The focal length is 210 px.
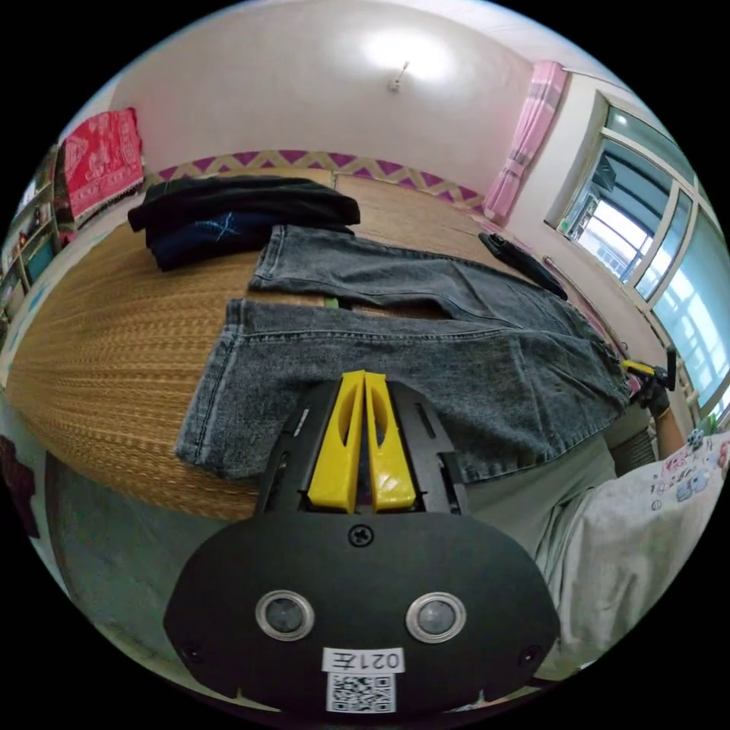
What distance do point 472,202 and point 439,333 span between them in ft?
7.67

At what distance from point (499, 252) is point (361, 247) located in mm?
589

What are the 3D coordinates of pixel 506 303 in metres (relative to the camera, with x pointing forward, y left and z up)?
(0.427, -0.324, 0.160)

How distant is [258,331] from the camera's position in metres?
0.20

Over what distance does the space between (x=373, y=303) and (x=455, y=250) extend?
46.4cm

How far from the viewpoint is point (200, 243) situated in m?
0.24

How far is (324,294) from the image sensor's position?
27.4 centimetres

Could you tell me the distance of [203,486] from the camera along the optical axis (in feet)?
0.40

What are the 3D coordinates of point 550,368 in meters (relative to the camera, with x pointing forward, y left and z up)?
(0.319, -0.346, 0.005)

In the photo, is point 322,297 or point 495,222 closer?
point 322,297

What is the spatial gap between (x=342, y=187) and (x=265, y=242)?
0.91 m

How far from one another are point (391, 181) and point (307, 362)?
211.5cm

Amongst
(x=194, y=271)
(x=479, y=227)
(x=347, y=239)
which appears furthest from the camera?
(x=479, y=227)

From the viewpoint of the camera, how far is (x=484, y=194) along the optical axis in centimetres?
152.6

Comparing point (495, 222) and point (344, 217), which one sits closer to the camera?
point (344, 217)

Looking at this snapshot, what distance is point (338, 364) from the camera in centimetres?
19.9

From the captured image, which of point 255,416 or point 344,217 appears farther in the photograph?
point 344,217

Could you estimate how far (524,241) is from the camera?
134.8 cm

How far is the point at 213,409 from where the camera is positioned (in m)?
0.14

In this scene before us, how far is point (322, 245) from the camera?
339 millimetres

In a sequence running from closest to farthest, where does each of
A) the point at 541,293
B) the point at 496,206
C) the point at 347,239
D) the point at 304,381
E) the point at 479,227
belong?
the point at 304,381
the point at 347,239
the point at 541,293
the point at 479,227
the point at 496,206

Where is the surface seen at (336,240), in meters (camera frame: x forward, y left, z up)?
(0.351, 0.059, 0.240)

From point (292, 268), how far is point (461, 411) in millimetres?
291
